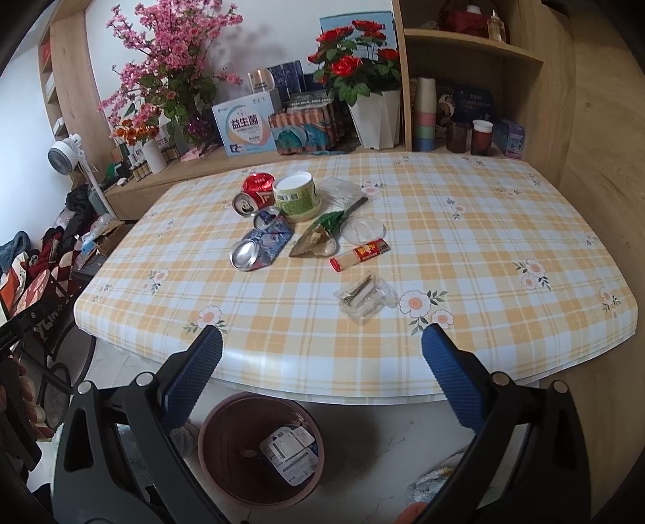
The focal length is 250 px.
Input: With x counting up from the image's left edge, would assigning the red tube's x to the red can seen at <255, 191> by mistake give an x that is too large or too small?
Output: Too large
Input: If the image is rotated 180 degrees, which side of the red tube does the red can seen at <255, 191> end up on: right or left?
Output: Right
